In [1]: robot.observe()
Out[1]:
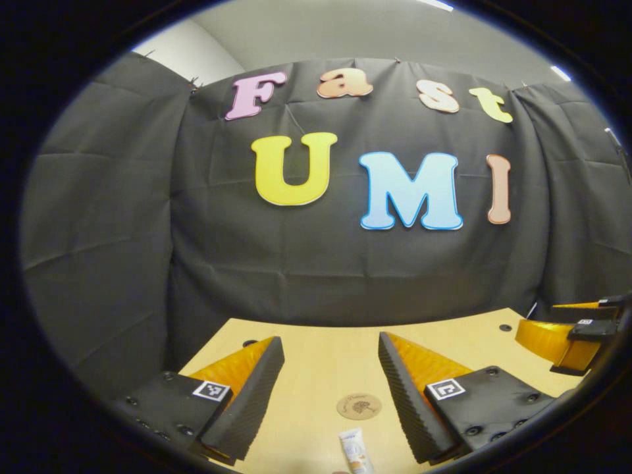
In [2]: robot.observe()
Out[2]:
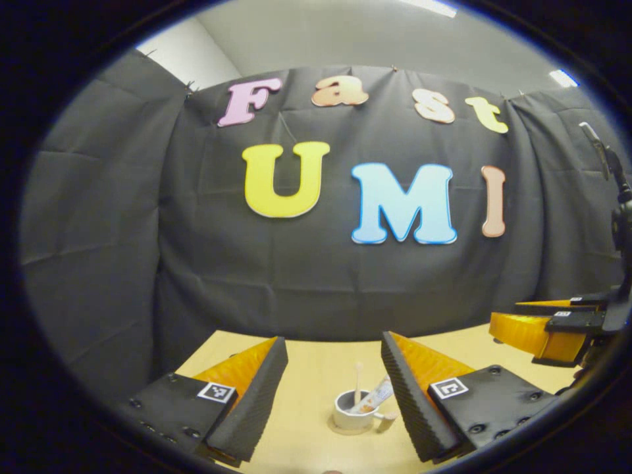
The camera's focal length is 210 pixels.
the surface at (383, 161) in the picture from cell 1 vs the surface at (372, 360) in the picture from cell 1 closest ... The surface at (372, 360) in the picture from cell 1.
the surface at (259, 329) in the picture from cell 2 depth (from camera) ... 73.0 cm.
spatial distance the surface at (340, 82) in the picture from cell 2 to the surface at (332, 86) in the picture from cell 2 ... 5.6 cm.
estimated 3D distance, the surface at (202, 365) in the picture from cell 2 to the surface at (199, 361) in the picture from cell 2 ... 2.1 cm.
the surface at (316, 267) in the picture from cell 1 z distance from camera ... 77.1 cm.
